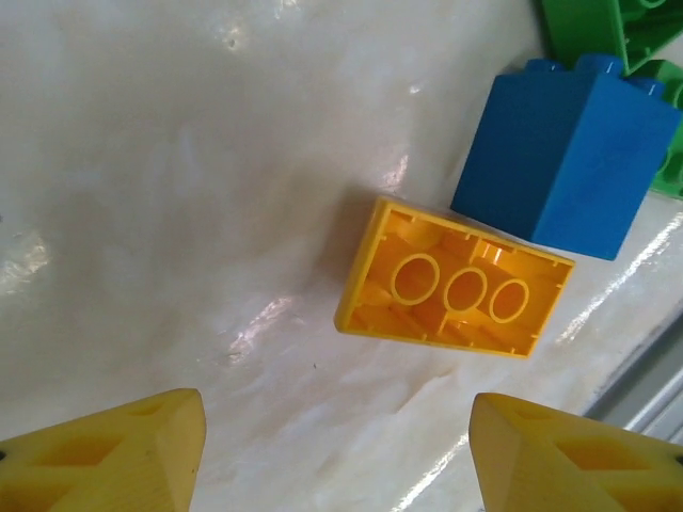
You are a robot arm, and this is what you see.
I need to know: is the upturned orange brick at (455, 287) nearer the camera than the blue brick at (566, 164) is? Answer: no
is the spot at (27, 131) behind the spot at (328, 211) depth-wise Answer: no
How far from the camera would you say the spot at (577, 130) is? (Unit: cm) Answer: 9
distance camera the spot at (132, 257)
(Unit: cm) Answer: 10
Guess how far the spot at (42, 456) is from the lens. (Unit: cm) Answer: 6
